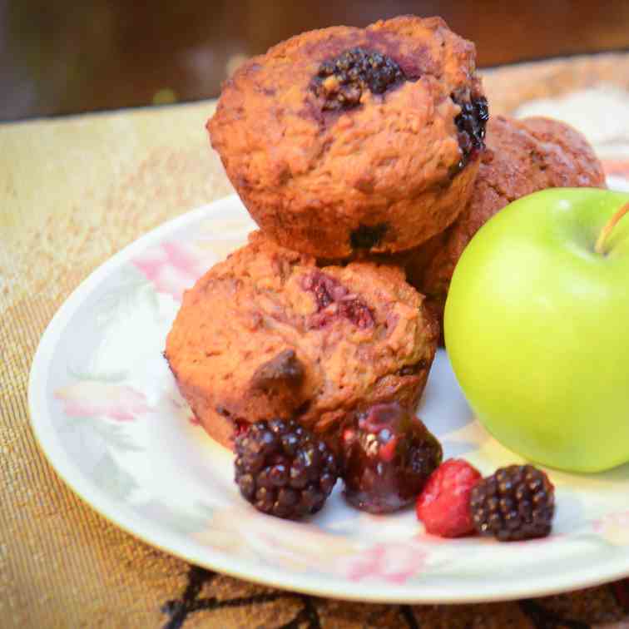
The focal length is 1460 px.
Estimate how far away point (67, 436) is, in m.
0.355
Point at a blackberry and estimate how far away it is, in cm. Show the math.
Position in the image: (284, 468)
Edges: (236, 437), (326, 498)
Apparent size = √((326 - 236)² + (498 - 437)²) = 109 px
Actual size ≈ 2.5 cm
Distance from the camera = focal length × actual size / apparent size = 1460 × 2.5 / 109 = 33.5 cm
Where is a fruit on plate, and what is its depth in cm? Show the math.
Position in the image: (387, 458)
Edges: (368, 512), (404, 407)
Apparent size = √((404 - 368)² + (512 - 407)²) = 111 px
Actual size ≈ 2.6 cm
Distance from the camera = focal length × actual size / apparent size = 1460 × 2.6 / 111 = 34.2 cm
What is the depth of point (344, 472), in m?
0.347
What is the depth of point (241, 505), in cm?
34.4
